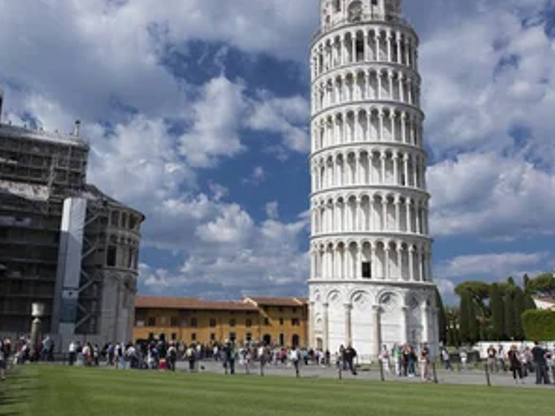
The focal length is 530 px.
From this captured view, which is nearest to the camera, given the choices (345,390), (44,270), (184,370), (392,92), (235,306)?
(345,390)

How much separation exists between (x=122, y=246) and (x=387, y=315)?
26.1 metres

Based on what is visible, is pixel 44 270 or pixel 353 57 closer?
pixel 44 270

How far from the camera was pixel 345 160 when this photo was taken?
53.4 metres

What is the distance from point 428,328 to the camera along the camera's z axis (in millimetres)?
51767

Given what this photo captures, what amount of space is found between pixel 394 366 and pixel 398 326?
12171 millimetres

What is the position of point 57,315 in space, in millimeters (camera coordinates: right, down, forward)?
(-18691, 9072, 43780)

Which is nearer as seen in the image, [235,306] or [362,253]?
[362,253]

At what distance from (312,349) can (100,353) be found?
752 inches

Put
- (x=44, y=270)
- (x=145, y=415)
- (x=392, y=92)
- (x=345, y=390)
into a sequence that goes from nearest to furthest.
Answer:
(x=145, y=415), (x=345, y=390), (x=44, y=270), (x=392, y=92)

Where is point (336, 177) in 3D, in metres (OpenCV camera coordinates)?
(5.77, -3.25, 54.08)

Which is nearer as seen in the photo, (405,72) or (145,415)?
(145,415)

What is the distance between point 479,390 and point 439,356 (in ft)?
98.0

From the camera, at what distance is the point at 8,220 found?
44.9 m

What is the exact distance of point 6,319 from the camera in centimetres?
4340

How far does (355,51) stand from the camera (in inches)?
2229

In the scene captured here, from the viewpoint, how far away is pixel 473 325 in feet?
259

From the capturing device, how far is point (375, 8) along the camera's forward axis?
188ft

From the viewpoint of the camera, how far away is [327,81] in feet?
185

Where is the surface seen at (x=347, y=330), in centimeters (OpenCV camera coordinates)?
(623, 1112, 5058)

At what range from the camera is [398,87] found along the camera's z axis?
2155 inches

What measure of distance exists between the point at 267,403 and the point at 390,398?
4.78 metres

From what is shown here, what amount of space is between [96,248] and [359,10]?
1481 inches
